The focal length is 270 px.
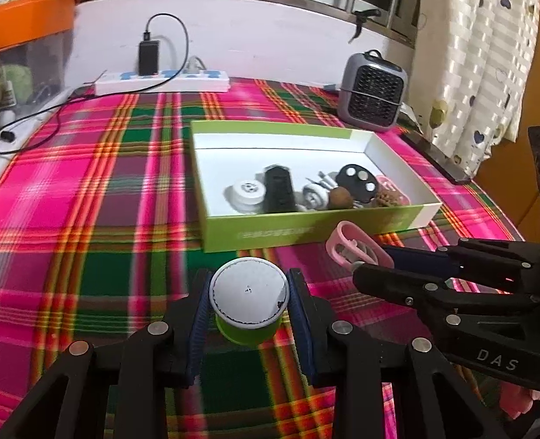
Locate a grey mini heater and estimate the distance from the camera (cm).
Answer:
[372, 95], 40.8 cm

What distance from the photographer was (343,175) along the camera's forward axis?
273 mm

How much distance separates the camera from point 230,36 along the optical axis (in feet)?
1.600

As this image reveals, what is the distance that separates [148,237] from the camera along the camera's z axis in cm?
18.8

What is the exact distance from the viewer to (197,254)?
7.37 inches

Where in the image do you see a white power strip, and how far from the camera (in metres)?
(161, 80), 0.406 metres

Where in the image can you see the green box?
[314, 232]

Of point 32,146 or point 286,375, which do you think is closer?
point 286,375

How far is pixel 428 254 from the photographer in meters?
0.149

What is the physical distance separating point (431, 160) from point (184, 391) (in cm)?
49.5

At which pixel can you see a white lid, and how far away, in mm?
(248, 306), 105 mm

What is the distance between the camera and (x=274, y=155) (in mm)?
304

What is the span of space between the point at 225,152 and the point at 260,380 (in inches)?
9.09

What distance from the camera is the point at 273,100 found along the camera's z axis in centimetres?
47.4

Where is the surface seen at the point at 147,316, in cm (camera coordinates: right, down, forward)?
(-7.3, 6.0, 14.4)

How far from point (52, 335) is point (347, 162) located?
351mm

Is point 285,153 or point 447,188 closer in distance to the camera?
point 285,153

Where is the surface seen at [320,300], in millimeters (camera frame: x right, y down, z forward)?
(19, 30, 96)

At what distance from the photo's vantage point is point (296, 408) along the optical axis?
0.122m

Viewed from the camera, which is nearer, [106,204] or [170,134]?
[106,204]

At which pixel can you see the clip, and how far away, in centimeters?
(348,243), 15.7 centimeters

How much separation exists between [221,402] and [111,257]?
0.405 ft
